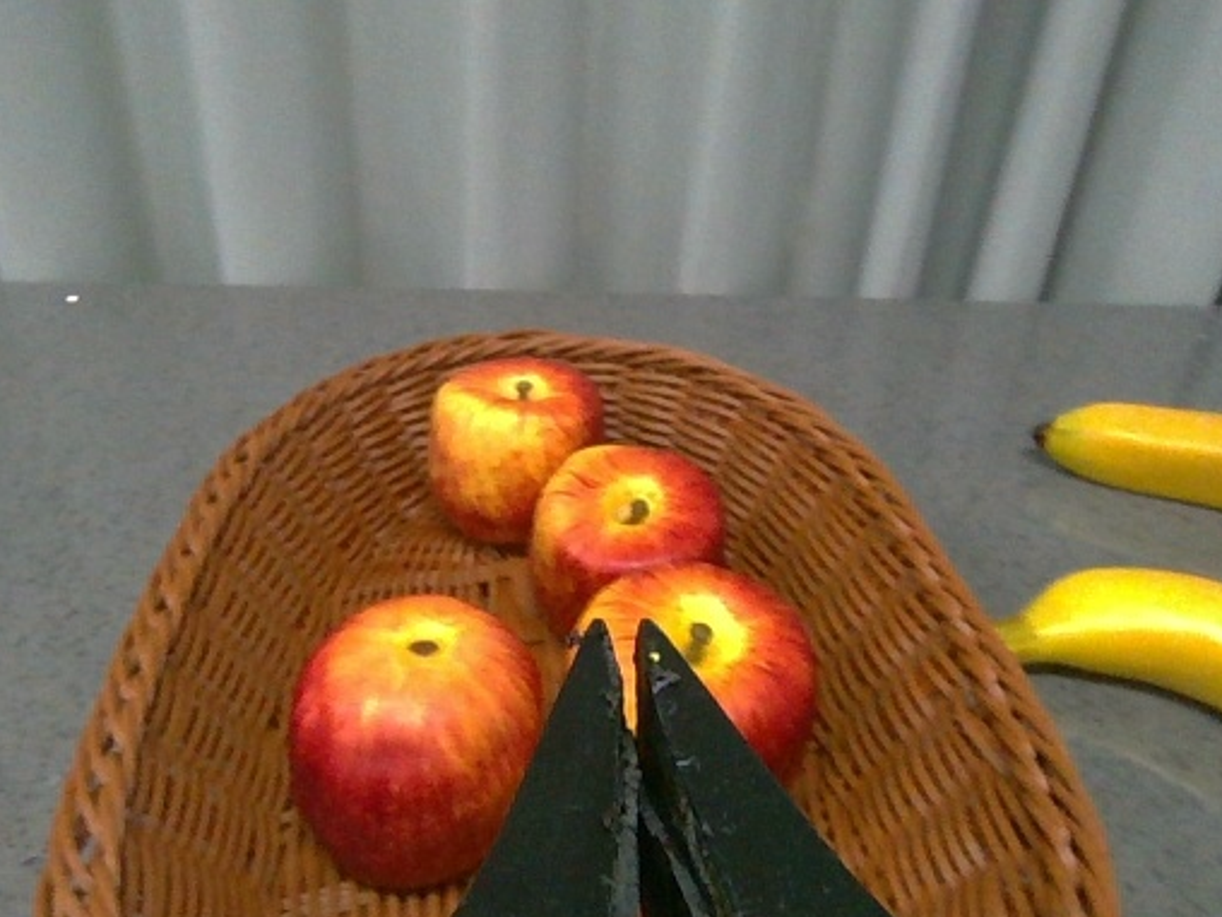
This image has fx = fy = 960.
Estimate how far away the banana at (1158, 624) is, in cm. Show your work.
True size ≈ 4.0 cm
Endpoints: (1141, 682), (1175, 574)
Size in pixels = √((1175 − 1141)² + (682 − 574)²) = 113 px
Distance = focal length × true size ÷ size in pixels = 960 × 4.0 ÷ 113 = 34.0 cm
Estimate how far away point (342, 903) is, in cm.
25.1
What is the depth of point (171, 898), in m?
0.217
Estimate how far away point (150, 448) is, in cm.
46.6
